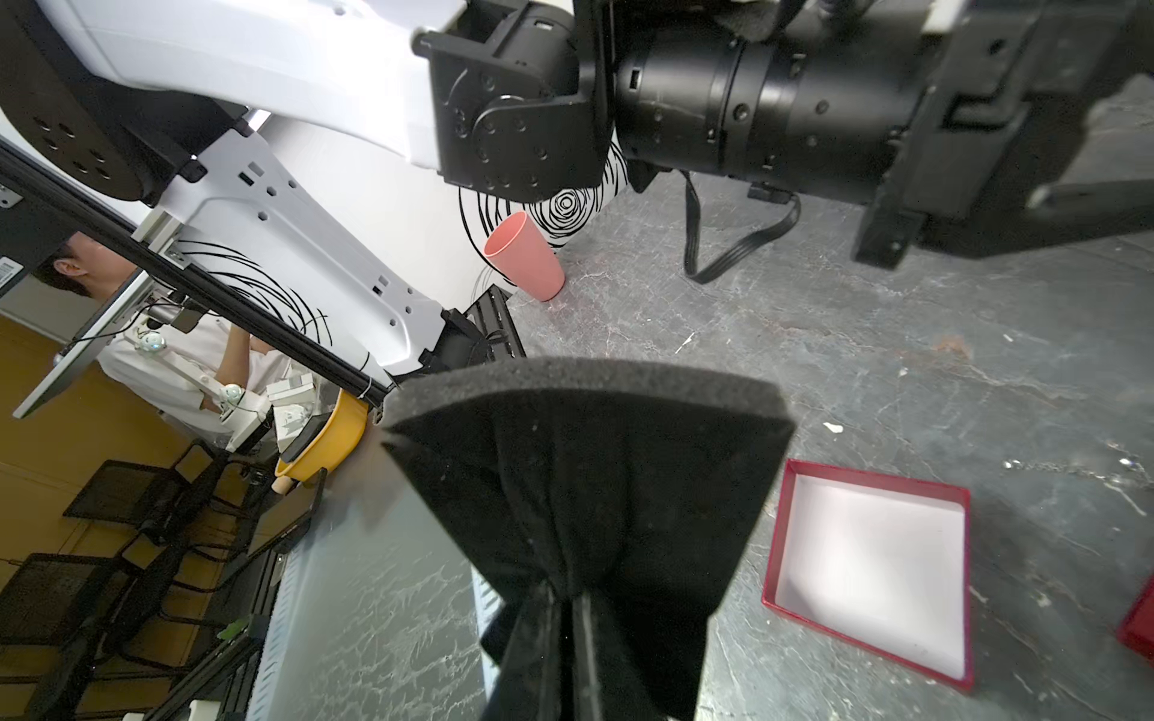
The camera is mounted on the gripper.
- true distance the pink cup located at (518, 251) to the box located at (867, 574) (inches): 17.6
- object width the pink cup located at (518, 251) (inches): 2.7
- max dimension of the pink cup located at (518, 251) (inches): 4.7
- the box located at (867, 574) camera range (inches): 8.8
